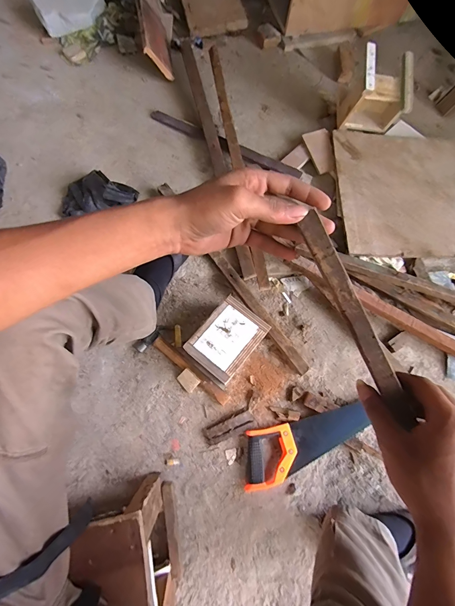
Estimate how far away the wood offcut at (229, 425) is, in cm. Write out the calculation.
Opposite edges: (205, 438), (253, 417)
Actual size ≈ 12.1 cm
Size in pixels = √((253 - 205)² + (438 - 417)²) = 52 px
Focal length ≈ 310 px
Distance = focal length · actual size / size in pixels = 310 · 12.1 / 52 = 72.1 cm
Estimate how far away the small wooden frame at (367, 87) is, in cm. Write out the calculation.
Opposite edges: (372, 41), (372, 133)
Actual size ≈ 25.0 cm
Size in pixels = 133 - 41 = 92 px
Distance = focal length · actual size / size in pixels = 310 · 25.0 / 92 = 84.2 cm
